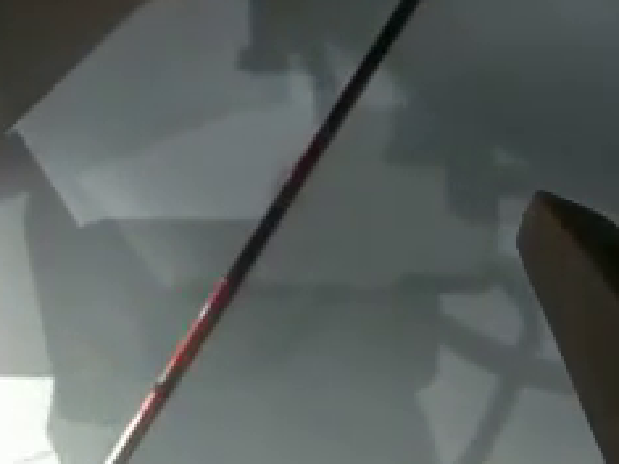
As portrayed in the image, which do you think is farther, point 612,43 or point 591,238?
point 612,43

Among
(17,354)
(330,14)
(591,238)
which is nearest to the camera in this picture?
(591,238)

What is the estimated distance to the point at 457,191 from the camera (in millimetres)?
203

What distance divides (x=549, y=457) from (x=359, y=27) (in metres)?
0.103

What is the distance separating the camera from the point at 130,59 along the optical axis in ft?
0.614

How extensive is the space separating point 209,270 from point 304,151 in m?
0.034

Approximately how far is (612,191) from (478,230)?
0.107 ft

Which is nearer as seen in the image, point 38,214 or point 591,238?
point 591,238

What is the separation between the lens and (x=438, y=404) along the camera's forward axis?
0.198 meters

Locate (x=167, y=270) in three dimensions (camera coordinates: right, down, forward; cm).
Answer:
(-3.1, 0.8, 18.5)

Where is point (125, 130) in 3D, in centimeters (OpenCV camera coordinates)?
(-4.0, -2.2, 18.6)

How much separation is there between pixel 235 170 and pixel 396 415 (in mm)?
64

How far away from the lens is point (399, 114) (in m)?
0.201

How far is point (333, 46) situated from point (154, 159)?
4.8cm

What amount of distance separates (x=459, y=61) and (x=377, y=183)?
0.034m

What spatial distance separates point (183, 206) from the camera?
187mm

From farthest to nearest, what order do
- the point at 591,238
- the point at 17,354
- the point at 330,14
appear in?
the point at 330,14
the point at 17,354
the point at 591,238

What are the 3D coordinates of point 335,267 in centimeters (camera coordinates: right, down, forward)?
(0.5, 0.8, 19.5)

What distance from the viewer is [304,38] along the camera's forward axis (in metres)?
0.197

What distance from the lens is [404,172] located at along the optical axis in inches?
7.88

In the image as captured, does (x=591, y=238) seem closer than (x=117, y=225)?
Yes

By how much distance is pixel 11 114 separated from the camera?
0.179m

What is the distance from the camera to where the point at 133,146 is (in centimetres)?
18.6
